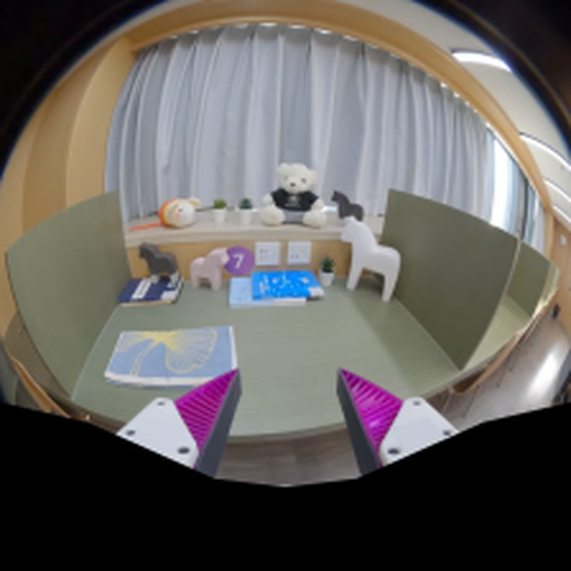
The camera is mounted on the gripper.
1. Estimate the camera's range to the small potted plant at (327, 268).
It's about 83.0 centimetres away.
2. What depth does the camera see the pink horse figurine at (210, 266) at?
Its depth is about 73.0 centimetres.
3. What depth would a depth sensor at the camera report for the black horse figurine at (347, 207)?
Roughly 84.7 centimetres from the viewpoint.
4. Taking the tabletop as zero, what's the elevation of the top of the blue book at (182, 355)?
Its top is 2.0 centimetres up.
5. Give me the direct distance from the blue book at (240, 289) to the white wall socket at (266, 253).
I get 16.3 centimetres.
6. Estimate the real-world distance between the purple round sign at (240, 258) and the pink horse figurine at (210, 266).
Estimated: 12.6 centimetres.
